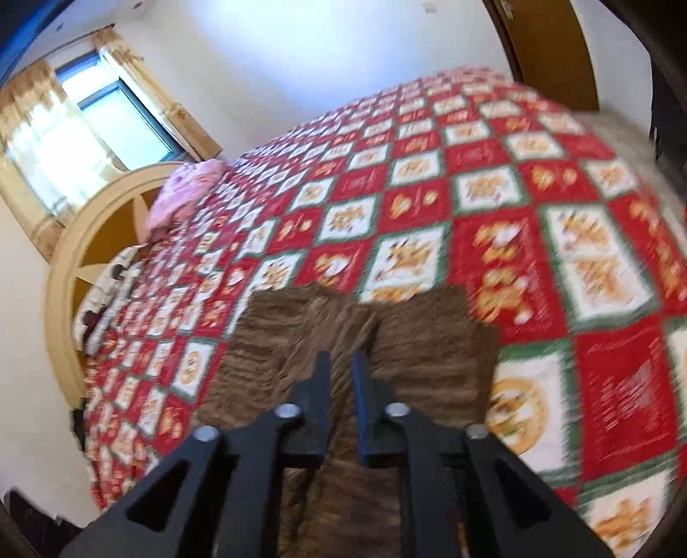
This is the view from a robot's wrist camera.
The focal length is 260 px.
- Give the depth of the garment at pixel x=429, y=343 relative to the camera. (Use 'unknown' if it's out of view.)
- 6.6 inches
- Given the spot at pixel x=255, y=345 and the spot at pixel x=138, y=241, return the one closer to the camera.
- the spot at pixel x=255, y=345
- Give the pixel coordinates of the pink pillow. (Use 'unknown' if it's out of view.)
- x=185, y=193
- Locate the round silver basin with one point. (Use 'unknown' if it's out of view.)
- unknown
